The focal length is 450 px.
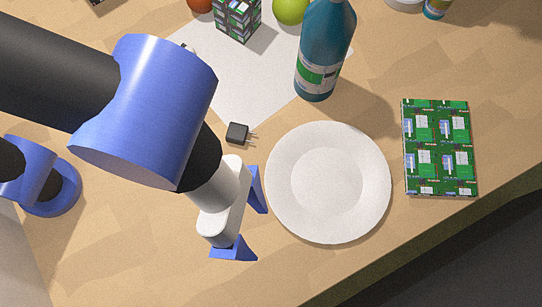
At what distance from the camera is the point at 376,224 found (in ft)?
2.81

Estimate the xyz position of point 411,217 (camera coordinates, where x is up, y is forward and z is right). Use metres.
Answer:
(-0.124, 0.878, 0.274)

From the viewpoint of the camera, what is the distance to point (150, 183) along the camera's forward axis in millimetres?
373

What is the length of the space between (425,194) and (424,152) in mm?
83

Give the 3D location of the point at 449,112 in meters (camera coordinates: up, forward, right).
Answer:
(0.085, 0.929, 0.367)

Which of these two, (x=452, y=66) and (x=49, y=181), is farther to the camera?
(x=452, y=66)

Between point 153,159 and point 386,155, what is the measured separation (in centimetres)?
67.5

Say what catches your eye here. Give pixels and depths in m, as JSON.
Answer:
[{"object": "charger", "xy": [238, 133], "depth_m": 0.896}, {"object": "book", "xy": [438, 148], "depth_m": 0.905}, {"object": "plate", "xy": [327, 182], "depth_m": 0.891}]

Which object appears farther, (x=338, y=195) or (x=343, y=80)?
(x=343, y=80)

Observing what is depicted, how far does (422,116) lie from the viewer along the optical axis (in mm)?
925

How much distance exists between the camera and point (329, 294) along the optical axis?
141.6 centimetres

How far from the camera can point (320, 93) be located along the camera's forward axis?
905 mm

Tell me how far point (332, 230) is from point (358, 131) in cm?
20.8

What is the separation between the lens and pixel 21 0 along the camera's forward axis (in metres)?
1.01

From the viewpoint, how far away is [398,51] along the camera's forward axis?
0.99 metres

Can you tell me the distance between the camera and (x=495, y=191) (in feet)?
5.02

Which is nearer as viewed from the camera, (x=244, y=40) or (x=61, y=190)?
(x=61, y=190)

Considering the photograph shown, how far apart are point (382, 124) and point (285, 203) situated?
26.5 cm
